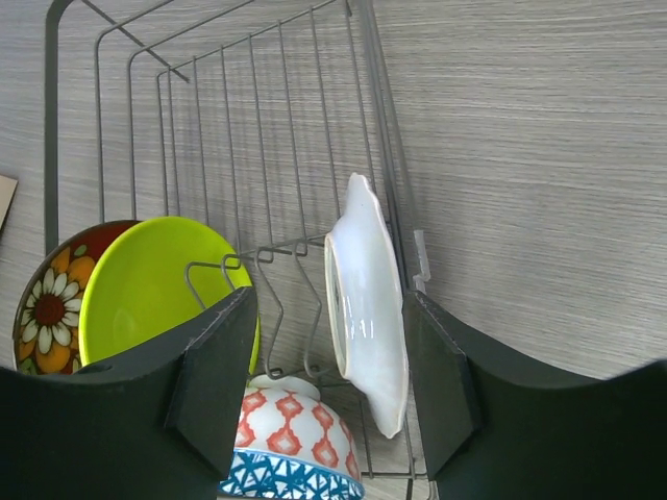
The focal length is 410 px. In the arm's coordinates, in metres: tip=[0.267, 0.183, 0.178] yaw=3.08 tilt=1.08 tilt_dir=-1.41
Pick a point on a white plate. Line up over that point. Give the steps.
White plate: at (365, 296)
Where the gripper would land: (364, 302)
Offset right in the image ≈ 0.000 m
Offset up in the image ≈ 0.003 m
Image right, in the arm's axes = (cos(yaw), sin(yaw)) = (cos(3.08), sin(3.08)) = (-0.998, 0.062)
Image up, in the arm's axes = (-sin(yaw), cos(yaw)) = (-0.062, -0.998)
Move = offset right * image right + offset up * image up = 0.000 * (-0.998, 0.062) + 0.003 * (-0.062, -0.998) = (0.000, -0.003) m
New position = tip + move = (0.267, 0.183) + (0.000, -0.003) = (0.267, 0.180) m
Distance to move = sqrt(0.000^2 + (-0.003)^2) = 0.003 m
Lined up to begin with (within 0.02 m)? 0.003 < 0.02, so yes
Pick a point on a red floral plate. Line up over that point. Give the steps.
Red floral plate: at (49, 306)
Where the gripper would land: (364, 302)
Offset right in the image ≈ -0.191 m
Offset up in the image ≈ -0.002 m
Image right, in the arm's axes = (cos(yaw), sin(yaw)) = (cos(3.08), sin(3.08)) = (-0.998, 0.062)
Image up, in the arm's axes = (-sin(yaw), cos(yaw)) = (-0.062, -0.998)
Move = offset right * image right + offset up * image up = -0.191 * (-0.998, 0.062) + (-0.002) * (-0.062, -0.998) = (0.191, -0.010) m
New position = tip + move = (0.267, 0.183) + (0.191, -0.010) = (0.458, 0.173) m
Distance to move = sqrt(0.191^2 + (-0.010)^2) = 0.191 m
Lined up to begin with (within 0.02 m)? 0.191 >= 0.02, so no
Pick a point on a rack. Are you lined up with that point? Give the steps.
Rack: at (235, 120)
Where the gripper would land: (364, 302)
Offset right in the image ≈ -0.162 m
Offset up in the image ≈ 0.172 m
Image right, in the arm's axes = (cos(yaw), sin(yaw)) = (cos(3.08), sin(3.08)) = (-0.998, 0.062)
Image up, in the arm's axes = (-sin(yaw), cos(yaw)) = (-0.062, -0.998)
Move = offset right * image right + offset up * image up = -0.162 * (-0.998, 0.062) + 0.172 * (-0.062, -0.998) = (0.151, -0.182) m
New position = tip + move = (0.267, 0.183) + (0.151, -0.182) = (0.418, 0.001) m
Distance to move = sqrt(0.151^2 + (-0.182)^2) = 0.236 m
Lined up (within 0.02 m)? 0.236 >= 0.02, so no
